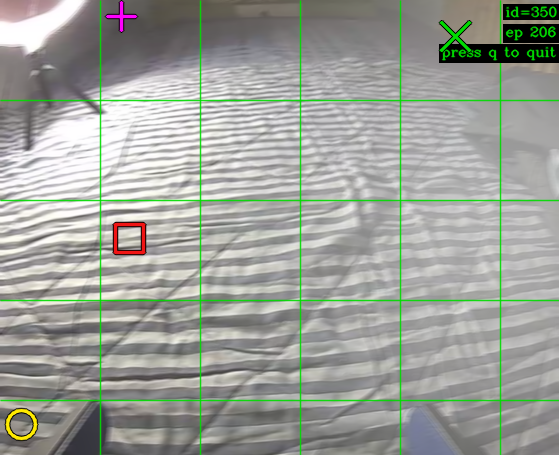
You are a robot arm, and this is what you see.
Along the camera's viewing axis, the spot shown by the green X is 1231mm out.
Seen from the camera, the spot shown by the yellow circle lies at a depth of 213mm.
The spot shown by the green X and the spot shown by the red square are 1481mm apart.
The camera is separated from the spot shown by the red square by 367mm.
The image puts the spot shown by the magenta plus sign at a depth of 1484mm.
